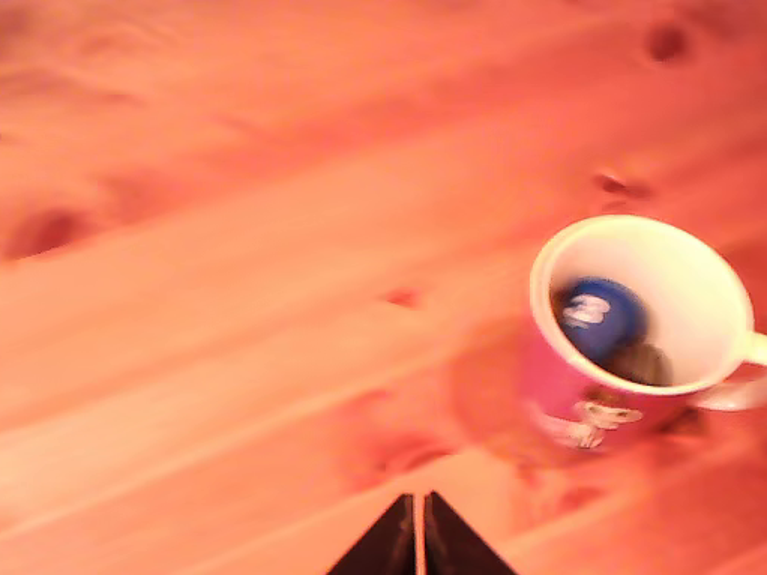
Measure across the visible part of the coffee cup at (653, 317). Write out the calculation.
Actual size ≈ 8.6 cm
Edges: (531, 353), (746, 291)
Size in the image = √((746 − 531)² + (353 − 291)²) = 224 px
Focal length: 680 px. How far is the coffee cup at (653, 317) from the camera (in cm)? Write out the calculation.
Distance from the camera = focal length × actual size / size in the image = 680 × 8.6 / 224 = 26.1 cm
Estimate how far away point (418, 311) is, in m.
0.356
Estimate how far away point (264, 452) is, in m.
0.317
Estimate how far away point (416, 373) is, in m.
0.340
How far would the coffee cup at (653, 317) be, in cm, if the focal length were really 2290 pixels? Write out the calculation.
Distance from the camera = focal length × actual size / size in the image = 2290 × 8.6 / 224 = 87.9 cm
